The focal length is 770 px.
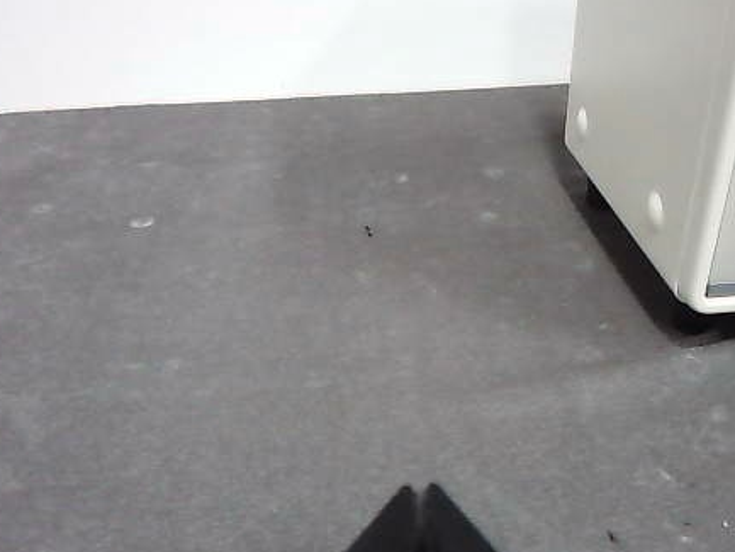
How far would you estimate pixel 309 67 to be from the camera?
702 millimetres

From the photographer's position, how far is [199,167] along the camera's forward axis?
58.4cm

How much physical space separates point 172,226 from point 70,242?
6.0 centimetres

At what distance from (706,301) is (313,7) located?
0.466 m

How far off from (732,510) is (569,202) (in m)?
0.267

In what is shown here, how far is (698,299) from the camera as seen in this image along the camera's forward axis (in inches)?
12.95

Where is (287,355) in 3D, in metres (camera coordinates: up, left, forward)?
(-0.038, 0.038, 0.368)

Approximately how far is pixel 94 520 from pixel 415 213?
0.922ft

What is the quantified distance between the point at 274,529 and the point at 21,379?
159 mm

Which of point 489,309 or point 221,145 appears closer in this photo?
point 489,309

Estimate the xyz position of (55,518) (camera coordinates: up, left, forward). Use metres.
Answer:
(-0.089, 0.114, 0.287)

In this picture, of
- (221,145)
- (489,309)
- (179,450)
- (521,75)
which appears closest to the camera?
(179,450)

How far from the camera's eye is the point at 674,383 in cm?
33.1

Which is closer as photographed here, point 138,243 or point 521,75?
point 138,243

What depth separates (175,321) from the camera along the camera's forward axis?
1.311 ft

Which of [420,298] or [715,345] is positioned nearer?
[715,345]

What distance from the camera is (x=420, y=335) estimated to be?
376 millimetres

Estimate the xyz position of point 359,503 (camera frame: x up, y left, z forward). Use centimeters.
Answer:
(-8.4, 0.3, 28.2)

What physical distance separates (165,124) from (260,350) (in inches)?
14.17

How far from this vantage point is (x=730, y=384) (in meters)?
0.327

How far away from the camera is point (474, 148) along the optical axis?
0.593m

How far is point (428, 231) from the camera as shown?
0.475 metres

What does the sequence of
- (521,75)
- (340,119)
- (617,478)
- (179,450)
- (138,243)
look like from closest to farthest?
(617,478) < (179,450) < (138,243) < (340,119) < (521,75)
